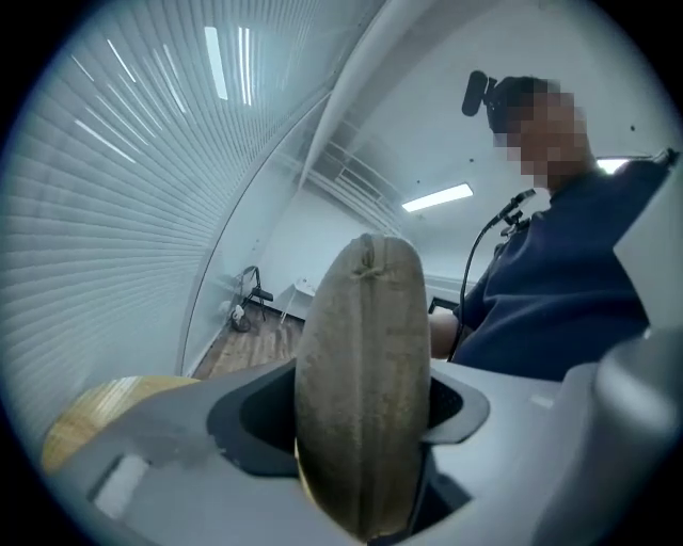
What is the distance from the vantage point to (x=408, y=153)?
6.619 ft

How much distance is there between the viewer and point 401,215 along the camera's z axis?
3.392m

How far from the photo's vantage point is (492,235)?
2.237m

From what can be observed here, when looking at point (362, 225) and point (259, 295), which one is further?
point (362, 225)

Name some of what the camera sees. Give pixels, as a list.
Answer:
- case [363,364]

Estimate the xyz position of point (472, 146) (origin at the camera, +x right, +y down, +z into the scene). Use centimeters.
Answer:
(164.9, -169.1, 142.1)

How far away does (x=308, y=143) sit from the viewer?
1.405 m

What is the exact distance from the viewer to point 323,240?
3299 millimetres

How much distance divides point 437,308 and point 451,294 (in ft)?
1.507

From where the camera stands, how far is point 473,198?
6.976 ft

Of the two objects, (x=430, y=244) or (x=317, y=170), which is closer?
(x=317, y=170)

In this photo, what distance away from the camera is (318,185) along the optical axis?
2.773 meters

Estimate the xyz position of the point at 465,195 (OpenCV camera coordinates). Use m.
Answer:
(1.543, -1.037, 1.656)

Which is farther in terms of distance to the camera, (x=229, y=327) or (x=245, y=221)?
(x=229, y=327)

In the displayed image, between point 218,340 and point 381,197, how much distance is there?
349.9cm

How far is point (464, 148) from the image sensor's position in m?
1.504

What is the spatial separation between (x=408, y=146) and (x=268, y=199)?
2.120 meters

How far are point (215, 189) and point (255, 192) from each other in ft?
1.618
